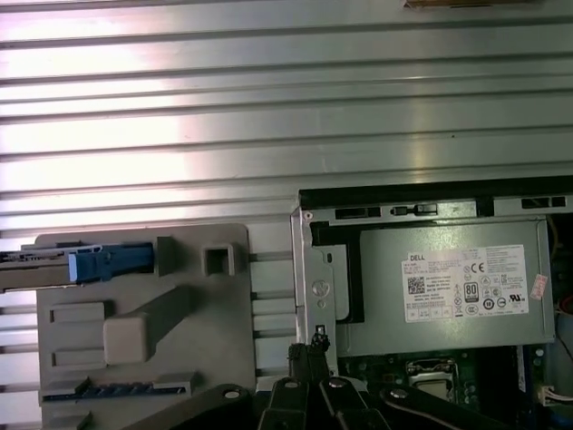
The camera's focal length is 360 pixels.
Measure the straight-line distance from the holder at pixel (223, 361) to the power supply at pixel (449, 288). About 241 mm.
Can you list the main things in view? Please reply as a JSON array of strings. ["ridged metal work surface", "open computer case", "power supply", "green circuit board", "grey fixture", "blue and grey part", "black gripper"]
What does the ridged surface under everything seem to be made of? Metal, probably aluminium
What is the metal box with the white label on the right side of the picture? It is a Dell computer power supply.
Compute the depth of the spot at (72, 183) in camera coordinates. About 373 mm.
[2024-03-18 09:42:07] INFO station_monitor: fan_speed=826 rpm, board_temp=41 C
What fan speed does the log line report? The log line reports a fan speed of 826 rpm.
